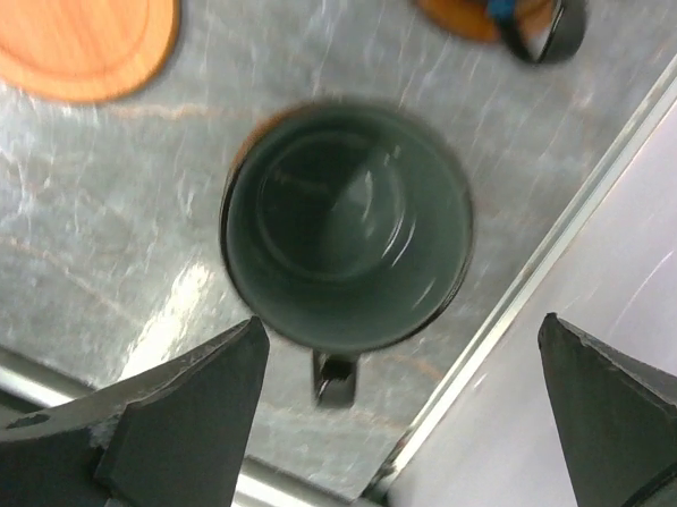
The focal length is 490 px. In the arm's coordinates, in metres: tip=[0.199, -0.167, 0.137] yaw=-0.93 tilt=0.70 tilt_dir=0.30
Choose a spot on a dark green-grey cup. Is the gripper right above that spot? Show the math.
Dark green-grey cup: pixel (348, 216)
Where the gripper would land: (345, 255)
Gap right in the image ≈ 0.003 m
Gap up in the image ≈ 0.020 m
Image right, in the arm's axes = (cos(yaw), sin(yaw)) = (cos(-0.93), sin(-0.93)) = (0.598, -0.802)
Image up, in the arm's axes = (-sin(yaw), cos(yaw)) = (0.802, 0.598)
Move = gap right × image right + gap up × image up = 0.003 × (0.598, -0.802) + 0.020 × (0.802, 0.598) = (0.018, 0.010) m
Goal = tip + move = (0.199, -0.167) + (0.018, 0.010) = (0.217, -0.157) m
Distance to move = √(0.018² + 0.010²) = 0.021 m
Lined up (within 0.02 m)? 0.021 ≥ 0.02, so no
